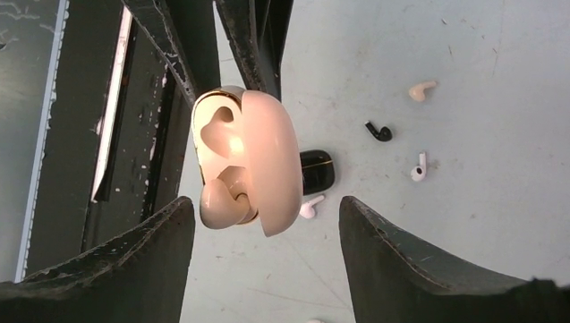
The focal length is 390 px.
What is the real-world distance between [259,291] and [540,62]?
15.40 inches

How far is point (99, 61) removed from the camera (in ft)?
1.32

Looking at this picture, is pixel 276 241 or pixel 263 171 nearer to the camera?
pixel 263 171

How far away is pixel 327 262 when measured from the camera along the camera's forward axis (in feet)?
1.39

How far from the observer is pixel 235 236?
421mm

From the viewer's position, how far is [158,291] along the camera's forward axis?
10.1 cm

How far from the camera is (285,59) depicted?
0.41 meters

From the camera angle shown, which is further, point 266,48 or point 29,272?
point 29,272

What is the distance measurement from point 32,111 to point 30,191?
8.8 cm

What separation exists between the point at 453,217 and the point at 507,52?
0.612ft

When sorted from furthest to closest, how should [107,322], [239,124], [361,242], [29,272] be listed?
1. [29,272]
2. [239,124]
3. [361,242]
4. [107,322]

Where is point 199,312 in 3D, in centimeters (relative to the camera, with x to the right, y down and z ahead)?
(-9.5, 16.8, 42.4)

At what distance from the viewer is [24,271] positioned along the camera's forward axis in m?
0.41

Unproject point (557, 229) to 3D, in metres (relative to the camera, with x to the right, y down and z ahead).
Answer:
(0.296, 0.074, 0.430)

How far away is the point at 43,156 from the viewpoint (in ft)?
1.33

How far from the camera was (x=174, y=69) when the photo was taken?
0.477ft

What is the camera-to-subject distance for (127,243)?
9.5 cm

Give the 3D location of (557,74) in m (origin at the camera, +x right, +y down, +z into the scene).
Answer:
(0.292, -0.093, 0.421)

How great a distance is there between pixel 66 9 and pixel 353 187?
36.4cm

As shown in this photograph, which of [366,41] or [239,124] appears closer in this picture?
[239,124]

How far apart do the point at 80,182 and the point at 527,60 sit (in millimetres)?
499

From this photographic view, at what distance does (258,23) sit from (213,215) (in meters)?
0.07

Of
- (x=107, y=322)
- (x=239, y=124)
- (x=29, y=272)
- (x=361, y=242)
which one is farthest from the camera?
(x=29, y=272)
